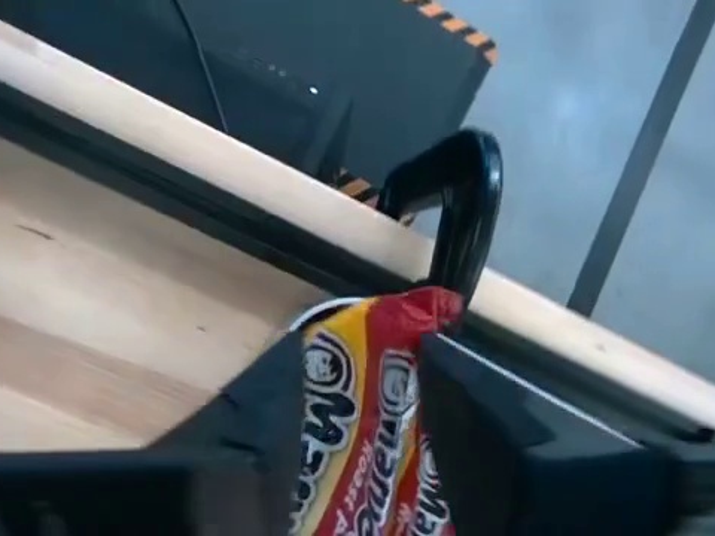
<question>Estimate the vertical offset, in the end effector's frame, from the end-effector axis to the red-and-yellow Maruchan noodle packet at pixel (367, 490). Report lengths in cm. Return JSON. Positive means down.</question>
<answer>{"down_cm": 3.2}</answer>
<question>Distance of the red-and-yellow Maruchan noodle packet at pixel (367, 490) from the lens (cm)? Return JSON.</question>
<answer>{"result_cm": 11.2}</answer>
